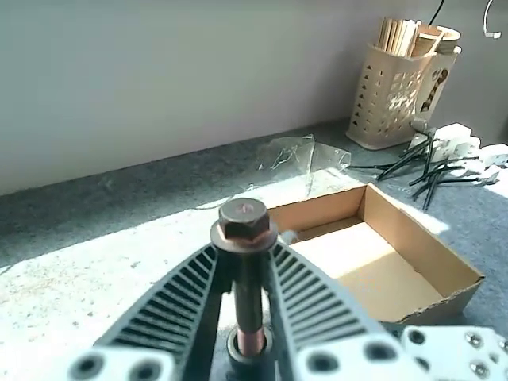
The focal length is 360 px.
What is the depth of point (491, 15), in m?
0.73
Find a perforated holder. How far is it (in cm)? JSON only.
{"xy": [390, 78], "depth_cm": 52.8}
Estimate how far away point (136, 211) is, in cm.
41.8
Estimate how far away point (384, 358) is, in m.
0.08
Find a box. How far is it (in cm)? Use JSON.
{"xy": [357, 234], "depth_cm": 41.6}
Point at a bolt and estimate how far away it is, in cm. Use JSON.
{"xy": [244, 218], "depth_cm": 11.1}
